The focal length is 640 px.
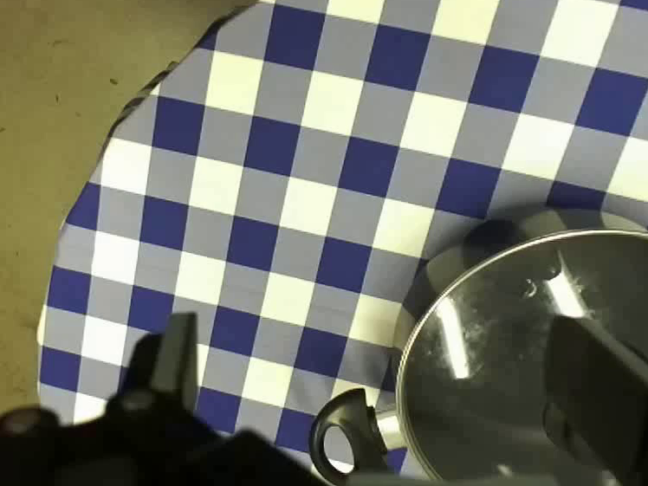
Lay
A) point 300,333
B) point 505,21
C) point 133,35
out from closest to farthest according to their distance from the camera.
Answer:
point 505,21 < point 300,333 < point 133,35

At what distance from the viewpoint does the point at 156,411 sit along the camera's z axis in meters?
0.108

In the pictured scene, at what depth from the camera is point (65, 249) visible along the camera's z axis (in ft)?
1.878

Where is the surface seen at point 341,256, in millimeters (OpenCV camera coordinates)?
(14, 12, 556)

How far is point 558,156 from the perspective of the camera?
1.714ft

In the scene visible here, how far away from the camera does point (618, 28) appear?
1.620ft

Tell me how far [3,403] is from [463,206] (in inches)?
57.19

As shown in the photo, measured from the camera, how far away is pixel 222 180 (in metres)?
0.544

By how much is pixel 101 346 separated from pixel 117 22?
0.871m

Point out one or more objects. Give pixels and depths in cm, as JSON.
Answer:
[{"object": "lid", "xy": [501, 360], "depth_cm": 55.5}, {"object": "table", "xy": [292, 213], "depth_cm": 54.8}]

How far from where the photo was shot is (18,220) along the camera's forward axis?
1.394m

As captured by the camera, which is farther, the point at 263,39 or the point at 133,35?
the point at 133,35

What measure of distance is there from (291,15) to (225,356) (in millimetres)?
307

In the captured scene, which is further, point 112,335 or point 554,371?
point 112,335

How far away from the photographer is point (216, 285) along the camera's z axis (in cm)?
57.2

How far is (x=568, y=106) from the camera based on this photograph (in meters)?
0.511

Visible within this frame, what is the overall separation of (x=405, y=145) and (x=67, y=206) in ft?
3.494

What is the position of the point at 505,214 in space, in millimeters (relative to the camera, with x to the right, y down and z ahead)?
(145, -23, 537)
